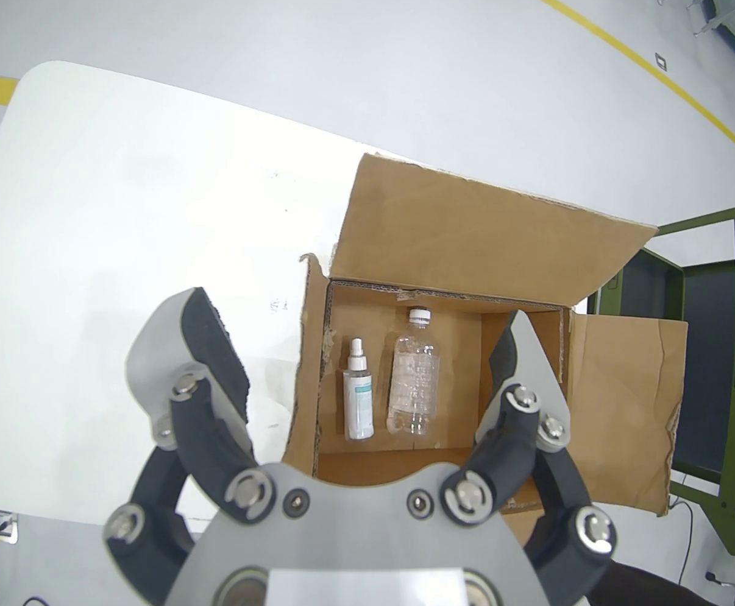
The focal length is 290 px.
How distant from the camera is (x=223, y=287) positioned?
0.388 metres

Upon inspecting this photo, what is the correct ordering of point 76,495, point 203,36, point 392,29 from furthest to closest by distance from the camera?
point 392,29, point 203,36, point 76,495

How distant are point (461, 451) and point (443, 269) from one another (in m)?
0.328

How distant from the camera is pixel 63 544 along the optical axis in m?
0.326

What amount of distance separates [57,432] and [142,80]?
476 millimetres

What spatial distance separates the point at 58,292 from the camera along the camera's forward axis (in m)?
0.328

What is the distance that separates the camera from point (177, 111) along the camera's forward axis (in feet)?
1.240

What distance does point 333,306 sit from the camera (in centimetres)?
42.8

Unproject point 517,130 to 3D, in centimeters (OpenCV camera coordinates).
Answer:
(71.7, -82.6, 135.7)

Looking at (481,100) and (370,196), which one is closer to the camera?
(370,196)

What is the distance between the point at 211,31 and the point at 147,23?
0.215 meters

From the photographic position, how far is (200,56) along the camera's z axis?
931 millimetres

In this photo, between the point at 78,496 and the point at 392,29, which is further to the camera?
the point at 392,29

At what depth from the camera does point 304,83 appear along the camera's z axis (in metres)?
1.044

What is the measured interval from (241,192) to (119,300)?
0.694 ft

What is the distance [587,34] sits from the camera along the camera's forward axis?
159.9 cm

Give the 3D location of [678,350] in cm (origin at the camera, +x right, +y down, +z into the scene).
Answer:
(35.6, 5.5, 31.6)

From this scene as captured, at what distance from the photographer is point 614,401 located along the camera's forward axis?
13.26 inches

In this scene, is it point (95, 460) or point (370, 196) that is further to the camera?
point (95, 460)

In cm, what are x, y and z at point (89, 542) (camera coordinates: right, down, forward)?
(-36.5, 31.7, 33.6)

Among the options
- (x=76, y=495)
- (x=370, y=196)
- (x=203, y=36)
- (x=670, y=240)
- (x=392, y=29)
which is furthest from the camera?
(x=670, y=240)

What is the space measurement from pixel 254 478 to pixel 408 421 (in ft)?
1.215

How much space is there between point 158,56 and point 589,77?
2.157m
